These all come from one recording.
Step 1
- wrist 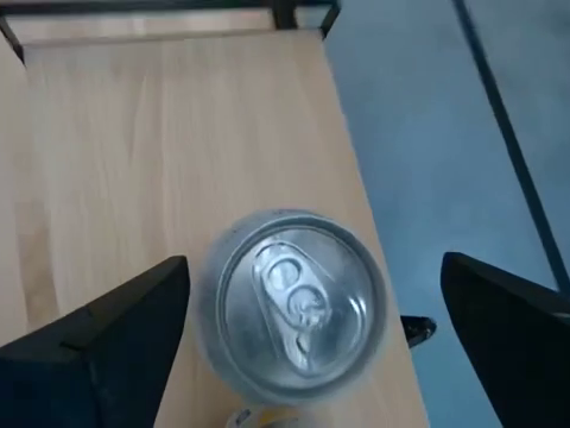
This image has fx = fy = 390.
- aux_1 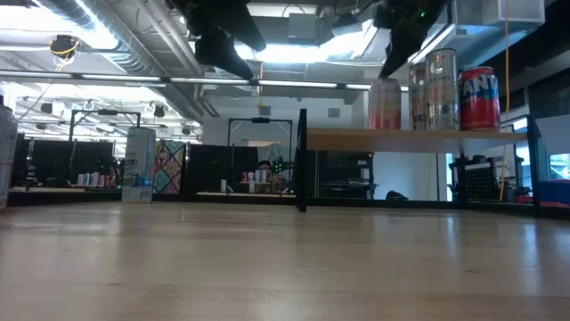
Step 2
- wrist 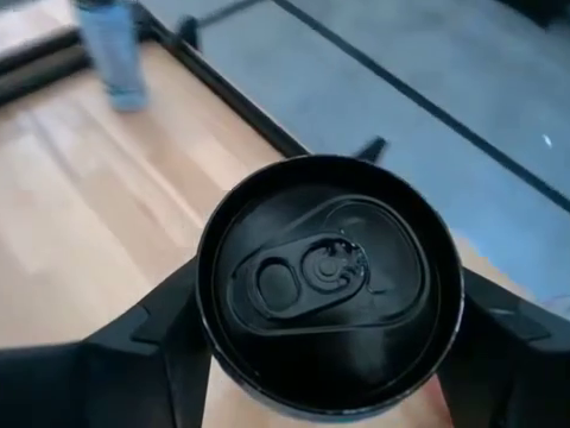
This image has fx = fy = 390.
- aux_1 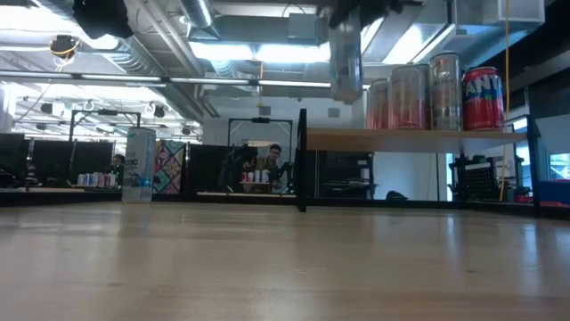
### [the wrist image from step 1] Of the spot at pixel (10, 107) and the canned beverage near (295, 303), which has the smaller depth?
canned beverage near (295, 303)

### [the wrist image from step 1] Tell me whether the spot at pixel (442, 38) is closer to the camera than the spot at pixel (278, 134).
No.

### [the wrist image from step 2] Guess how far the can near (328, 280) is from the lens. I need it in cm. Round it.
9

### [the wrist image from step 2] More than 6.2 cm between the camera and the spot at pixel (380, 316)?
Yes.

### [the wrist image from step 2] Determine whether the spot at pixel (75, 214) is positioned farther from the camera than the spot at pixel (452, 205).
No.

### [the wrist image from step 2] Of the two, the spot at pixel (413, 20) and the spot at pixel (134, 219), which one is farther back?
spot at pixel (413, 20)

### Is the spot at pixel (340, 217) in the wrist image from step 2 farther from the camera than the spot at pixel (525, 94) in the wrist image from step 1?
No.

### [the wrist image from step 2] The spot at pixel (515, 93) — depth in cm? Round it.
194

